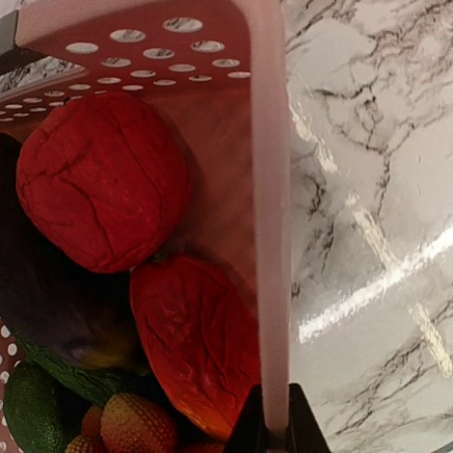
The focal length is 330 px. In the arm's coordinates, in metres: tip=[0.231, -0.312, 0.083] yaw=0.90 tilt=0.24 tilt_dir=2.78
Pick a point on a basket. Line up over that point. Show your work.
Basket: at (200, 55)
Spot straight below the gripper: (287, 302)
Error right in the image ~ -0.020 m
Error up in the image ~ 0.102 m
Image right, in the arm's axes = (cos(yaw), sin(yaw)) = (cos(0.90), sin(0.90)) = (0.622, 0.783)
Image up, in the arm's axes = (-sin(yaw), cos(yaw)) = (-0.783, 0.622)
Move = error right * image right + error up * image up = -0.020 * (0.622, 0.783) + 0.102 * (-0.783, 0.622) = (-0.092, 0.048) m
Goal = tip + move = (0.231, -0.312) + (-0.092, 0.048) = (0.139, -0.264) m
Distance to move = sqrt((-0.092)**2 + 0.048**2) = 0.104 m
Lined up already (within 0.02 m)? 0.104 >= 0.02, so no
